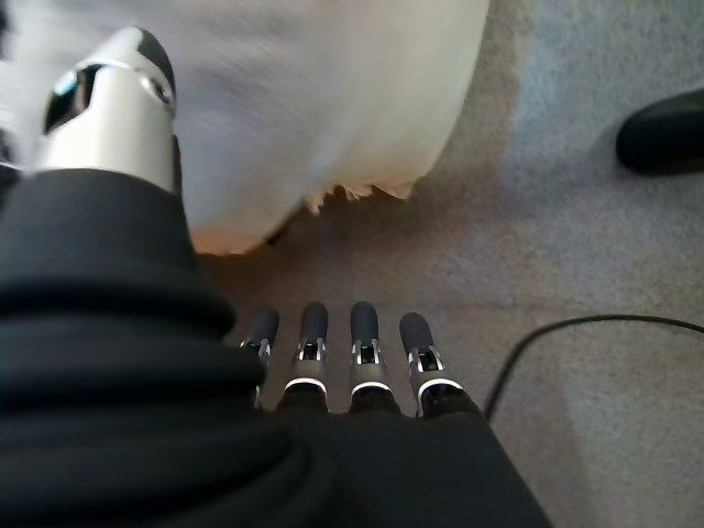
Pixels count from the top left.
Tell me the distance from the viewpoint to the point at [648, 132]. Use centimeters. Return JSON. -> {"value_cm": 24.6}
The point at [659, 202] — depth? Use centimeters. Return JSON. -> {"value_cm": 26.3}
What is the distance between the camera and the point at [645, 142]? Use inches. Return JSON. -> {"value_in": 9.8}
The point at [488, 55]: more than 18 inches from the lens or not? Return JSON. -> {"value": false}
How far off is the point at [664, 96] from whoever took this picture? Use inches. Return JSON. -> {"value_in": 9.4}
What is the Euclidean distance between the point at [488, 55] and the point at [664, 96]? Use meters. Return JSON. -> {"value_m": 0.134}
